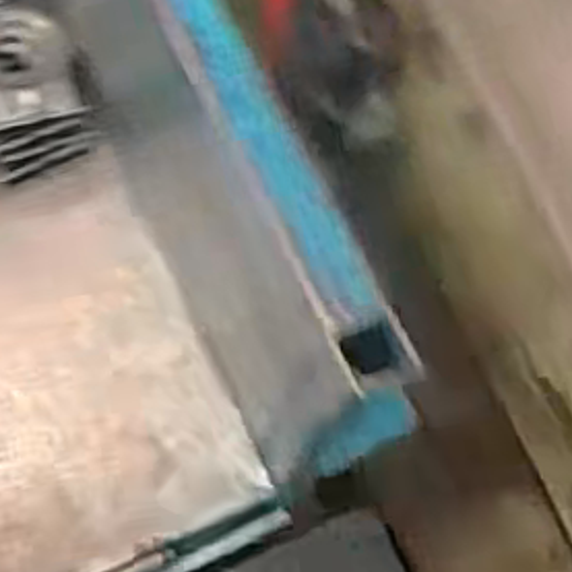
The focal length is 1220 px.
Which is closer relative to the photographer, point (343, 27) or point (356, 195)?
point (343, 27)

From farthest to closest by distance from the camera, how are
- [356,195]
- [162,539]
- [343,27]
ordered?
[162,539] > [356,195] > [343,27]

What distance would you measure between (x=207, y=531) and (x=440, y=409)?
20.9 centimetres

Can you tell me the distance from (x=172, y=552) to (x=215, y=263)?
0.783ft

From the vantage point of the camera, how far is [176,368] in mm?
1001

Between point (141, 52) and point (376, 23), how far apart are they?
366 mm

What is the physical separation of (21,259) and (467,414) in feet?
1.258

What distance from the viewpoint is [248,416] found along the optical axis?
0.992 m

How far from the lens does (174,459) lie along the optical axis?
3.216 ft

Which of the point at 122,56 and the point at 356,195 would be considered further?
the point at 122,56

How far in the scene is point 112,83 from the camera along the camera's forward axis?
1008 millimetres

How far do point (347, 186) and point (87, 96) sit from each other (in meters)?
0.265

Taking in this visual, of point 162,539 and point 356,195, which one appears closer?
point 356,195

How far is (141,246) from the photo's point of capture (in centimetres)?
101.4

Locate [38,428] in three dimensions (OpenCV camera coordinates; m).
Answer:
(-0.203, 0.117, 0.983)

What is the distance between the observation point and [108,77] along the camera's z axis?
1.008 metres

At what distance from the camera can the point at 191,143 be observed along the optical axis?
1.011m

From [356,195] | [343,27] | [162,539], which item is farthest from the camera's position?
[162,539]

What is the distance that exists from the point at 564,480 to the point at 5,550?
453mm

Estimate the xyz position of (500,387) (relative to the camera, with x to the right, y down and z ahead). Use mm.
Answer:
(126, 60, 735)

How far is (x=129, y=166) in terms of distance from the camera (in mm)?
1016

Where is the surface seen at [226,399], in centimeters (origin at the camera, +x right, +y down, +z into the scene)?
(-4.9, 9.3, 99.8)

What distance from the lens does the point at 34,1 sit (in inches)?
39.62
